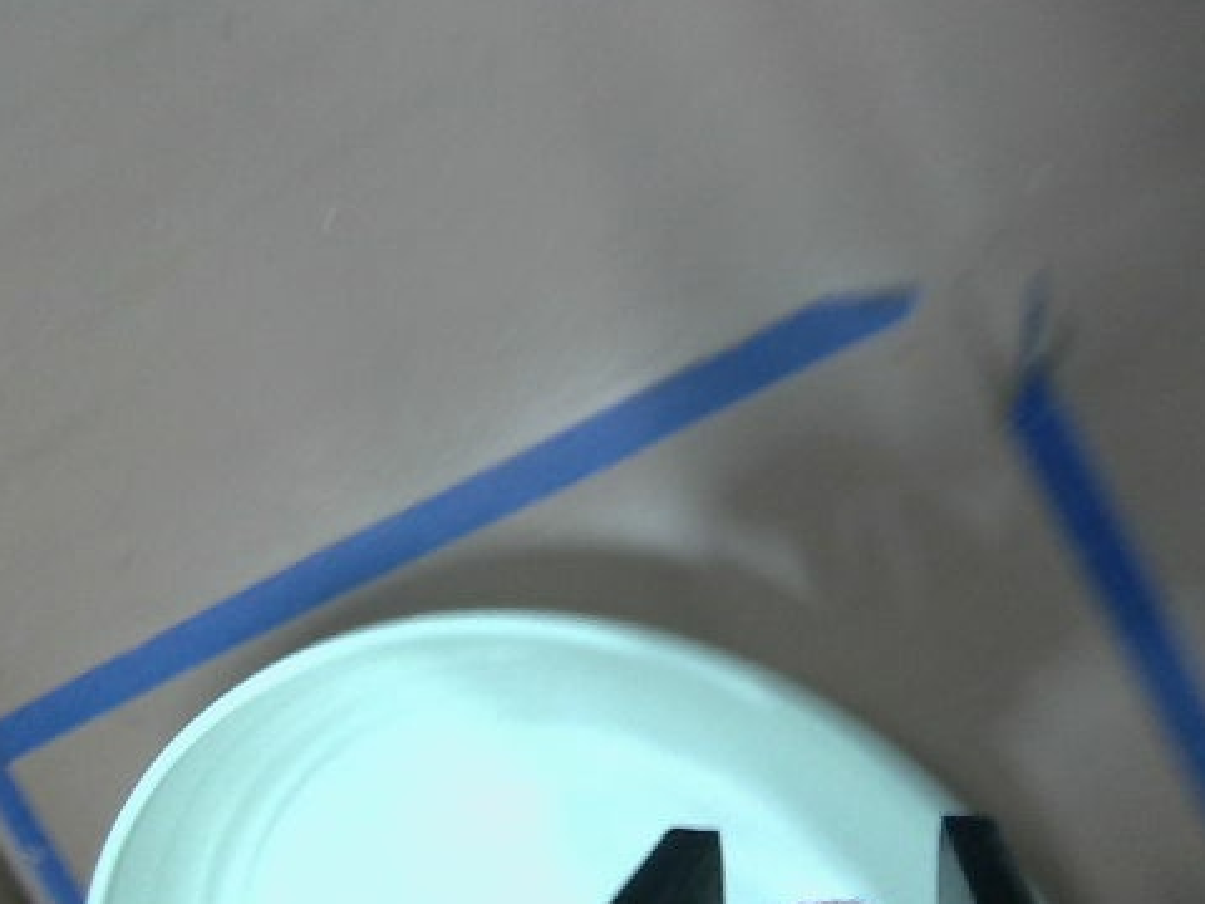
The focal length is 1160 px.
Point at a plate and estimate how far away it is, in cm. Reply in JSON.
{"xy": [433, 787], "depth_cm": 23.4}
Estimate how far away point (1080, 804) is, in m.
0.21
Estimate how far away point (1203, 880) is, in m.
0.21
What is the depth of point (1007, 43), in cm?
19.4
